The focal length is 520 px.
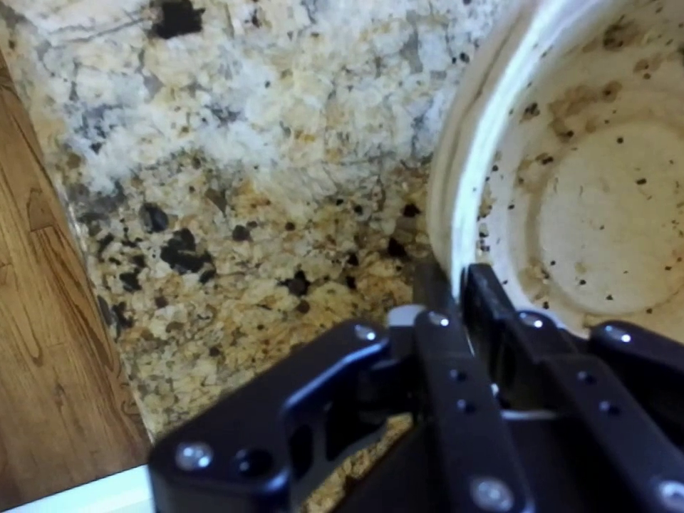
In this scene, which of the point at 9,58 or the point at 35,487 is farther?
the point at 35,487

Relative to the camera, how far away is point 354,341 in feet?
0.382

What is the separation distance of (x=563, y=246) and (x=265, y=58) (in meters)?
0.150

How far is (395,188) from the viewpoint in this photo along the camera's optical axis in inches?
8.92

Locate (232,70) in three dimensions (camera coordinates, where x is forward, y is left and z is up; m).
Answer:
(0.218, 0.045, 0.077)

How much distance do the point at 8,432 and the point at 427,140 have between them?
1.316m

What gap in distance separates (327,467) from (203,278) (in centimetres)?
13.6

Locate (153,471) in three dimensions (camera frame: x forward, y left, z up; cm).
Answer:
(7.9, 2.8, -3.2)

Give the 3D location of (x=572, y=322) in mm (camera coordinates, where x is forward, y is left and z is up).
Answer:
(227, -102, -29)

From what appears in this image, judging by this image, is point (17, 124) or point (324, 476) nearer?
point (324, 476)

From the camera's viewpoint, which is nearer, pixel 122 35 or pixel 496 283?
pixel 496 283

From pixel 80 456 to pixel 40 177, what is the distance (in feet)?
2.051

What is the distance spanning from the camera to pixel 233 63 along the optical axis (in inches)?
8.58

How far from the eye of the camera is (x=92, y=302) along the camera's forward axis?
1.159 metres

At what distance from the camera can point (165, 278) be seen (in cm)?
22.9

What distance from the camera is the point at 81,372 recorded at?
117.9 centimetres

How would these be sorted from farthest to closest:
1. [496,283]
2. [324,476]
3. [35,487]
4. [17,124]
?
[35,487] > [17,124] > [496,283] > [324,476]

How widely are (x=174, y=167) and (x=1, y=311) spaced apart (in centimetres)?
115.3

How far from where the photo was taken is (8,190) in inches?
44.15

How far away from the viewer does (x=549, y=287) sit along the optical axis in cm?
22.6

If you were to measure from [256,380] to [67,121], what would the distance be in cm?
17.0

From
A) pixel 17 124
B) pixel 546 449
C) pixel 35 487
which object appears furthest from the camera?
pixel 35 487

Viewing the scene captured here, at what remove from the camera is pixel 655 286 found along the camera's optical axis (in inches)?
8.81
